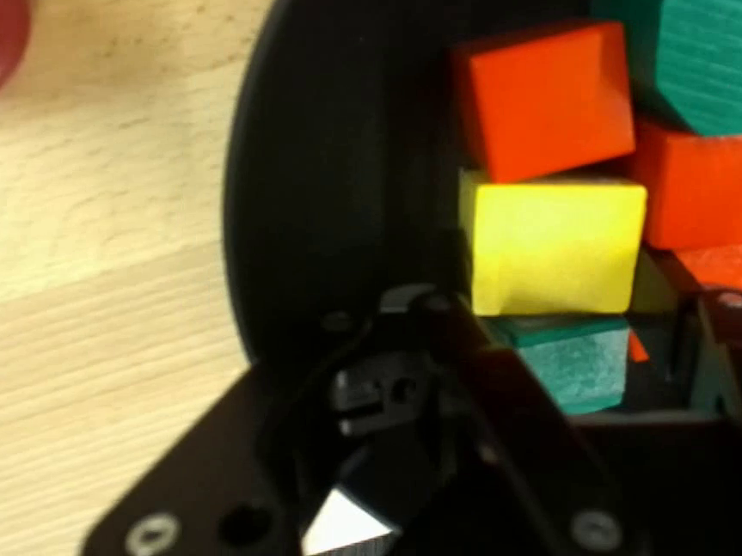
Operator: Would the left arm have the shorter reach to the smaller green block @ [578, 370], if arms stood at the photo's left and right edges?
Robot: no
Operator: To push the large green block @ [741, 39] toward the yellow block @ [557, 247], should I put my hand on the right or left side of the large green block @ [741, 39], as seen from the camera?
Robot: right
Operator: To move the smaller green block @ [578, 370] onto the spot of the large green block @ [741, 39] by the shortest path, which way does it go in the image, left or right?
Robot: right
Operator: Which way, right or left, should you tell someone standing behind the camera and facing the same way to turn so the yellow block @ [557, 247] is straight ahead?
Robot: right
